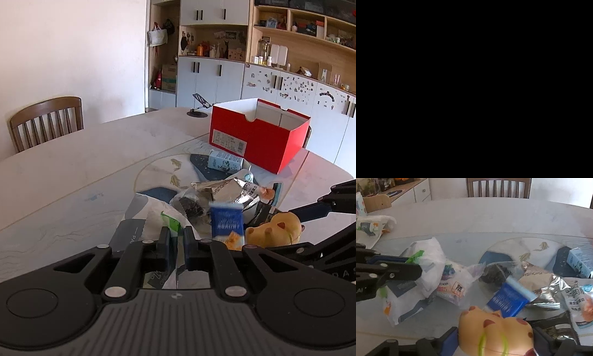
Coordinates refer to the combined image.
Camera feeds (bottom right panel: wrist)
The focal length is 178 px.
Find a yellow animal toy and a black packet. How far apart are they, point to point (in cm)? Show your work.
Yellow animal toy: at (496, 336), depth ≈ 12.6 cm
Black packet: at (555, 326), depth ≈ 19.5 cm
Offset across the image ≈ 6.9 cm
Depth offset = 19.5 - 12.6 = 6.9 cm
Straight-line distance = √(offset across the image² + depth offset²) = √(6.9² + 6.9²) = 9.8 cm
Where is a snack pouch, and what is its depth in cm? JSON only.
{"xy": [581, 298], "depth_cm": 24.1}
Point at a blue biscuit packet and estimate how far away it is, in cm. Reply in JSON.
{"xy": [507, 298], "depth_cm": 19.8}
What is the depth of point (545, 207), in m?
0.550
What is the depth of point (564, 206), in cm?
57.2
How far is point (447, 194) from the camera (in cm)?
109.7
